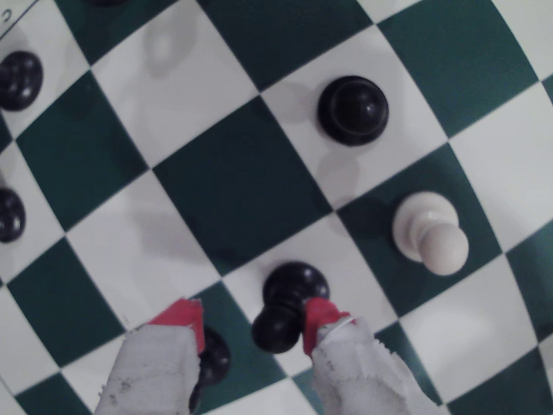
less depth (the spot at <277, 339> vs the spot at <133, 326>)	the spot at <277, 339>
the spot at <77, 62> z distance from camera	5.0 in
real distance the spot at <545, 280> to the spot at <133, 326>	5.1 in
